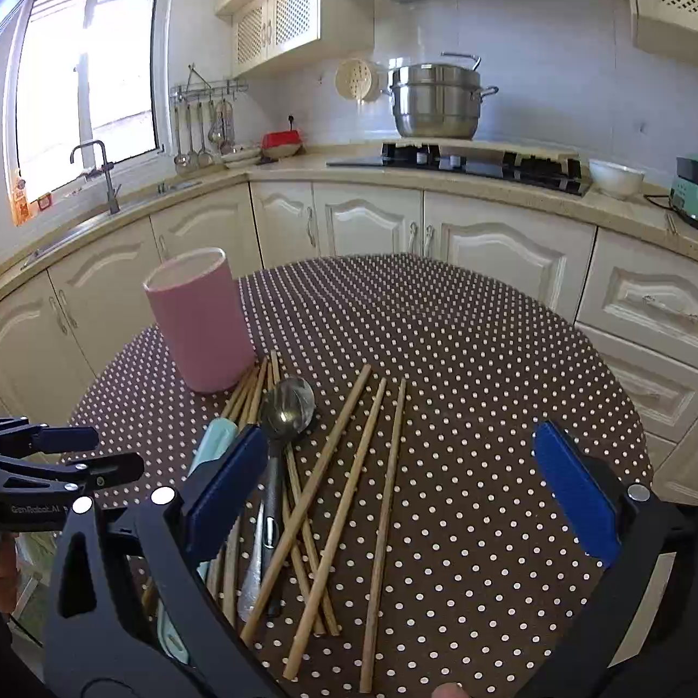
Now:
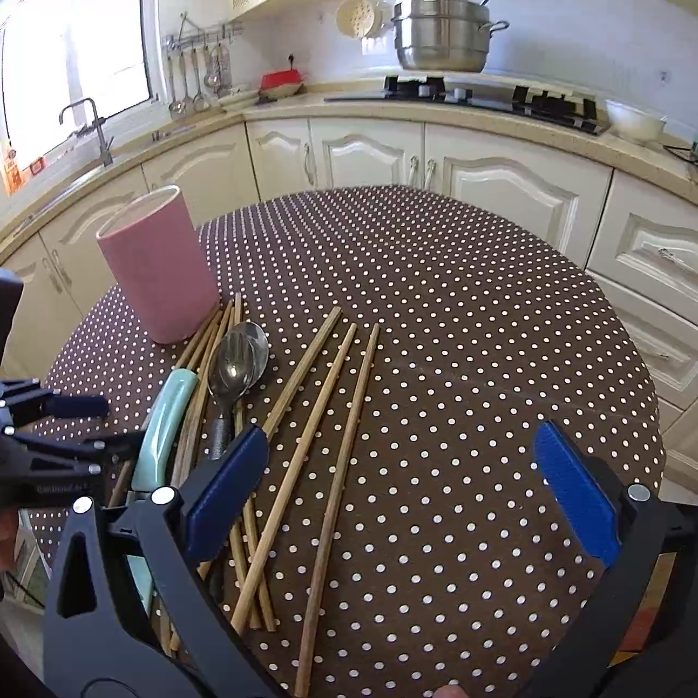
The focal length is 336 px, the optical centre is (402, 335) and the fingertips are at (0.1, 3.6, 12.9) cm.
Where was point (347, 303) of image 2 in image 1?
[375, 361]
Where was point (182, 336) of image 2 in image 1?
[222, 386]
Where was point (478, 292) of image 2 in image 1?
[486, 350]
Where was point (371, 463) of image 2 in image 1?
[412, 490]
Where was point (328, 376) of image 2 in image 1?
[367, 422]
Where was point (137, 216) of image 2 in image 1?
[185, 274]
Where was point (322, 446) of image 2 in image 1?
[368, 479]
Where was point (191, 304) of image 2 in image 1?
[232, 358]
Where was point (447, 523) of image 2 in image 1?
[479, 531]
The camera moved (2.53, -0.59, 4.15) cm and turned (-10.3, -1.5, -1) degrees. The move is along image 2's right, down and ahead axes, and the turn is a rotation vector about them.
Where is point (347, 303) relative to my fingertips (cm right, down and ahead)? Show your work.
In image 1: (375, 361)
Lens distortion: small
With the camera's turn undone = (375, 361) rotated by (10.3, 1.5, 1) degrees = (384, 300)
Parallax in x = 384 - 347 = 37 px
Pixels from centre = 384 - 402 = -18 px
Depth = (focal length · move right - pixels from centre · move ahead) / parallax = (336 · 2.53 - (-18) · 4.15) / 37 = (850.08 - (-74.7)) / 37 = 924.78 / 37 = 25.0 cm
Right of the camera = (x - centre x) · depth / focal length = (347 - 402) · 25.0 / 336 = -4.1 cm
Down from the camera = (y - centre y) · depth / focal length = (303 - 335) · 25.0 / 336 = -2.4 cm
From the fingertips = (right, down, depth) - fingertips = (-4.1, -2.4, 25.0) - (0.1, 3.6, 12.9) = (-4.2, -6.0, 12.1) cm
If I closed now, would that point be between the fingertips? no
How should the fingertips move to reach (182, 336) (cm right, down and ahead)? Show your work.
In image 1: (222, 386)
Lens distortion: too large to triangulate
Estimated depth ≈ 22.1 cm
Right of the camera ≈ -17.1 cm
Down from the camera ≈ 0.1 cm
From the fingertips = (right, down, depth) - fingertips = (-17.1, 0.1, 22.1) - (0.1, 3.6, 12.9) = (-17.2, -3.5, 9.2) cm
If I closed now, would that point be between the fingertips? no
